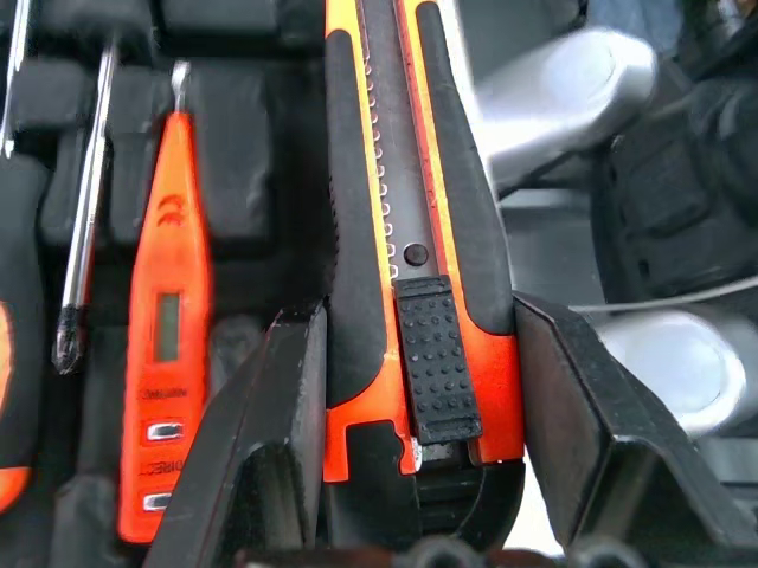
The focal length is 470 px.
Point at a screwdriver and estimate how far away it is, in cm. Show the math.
Pixel: (169, 308)
Opposite edges: (131, 300), (210, 305)
Size in pixels = sqrt((210 - 131)**2 + (305 - 300)**2) = 79 px
Real size ~ 1.8 cm
Depth = focal length * real size / size in pixels = 470 * 1.8 / 79 = 10.7 cm
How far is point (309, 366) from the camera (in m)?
0.076
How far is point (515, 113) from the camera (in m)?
0.377
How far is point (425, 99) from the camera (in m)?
0.113
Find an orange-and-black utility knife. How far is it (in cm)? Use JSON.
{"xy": [424, 428], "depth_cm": 8.4}
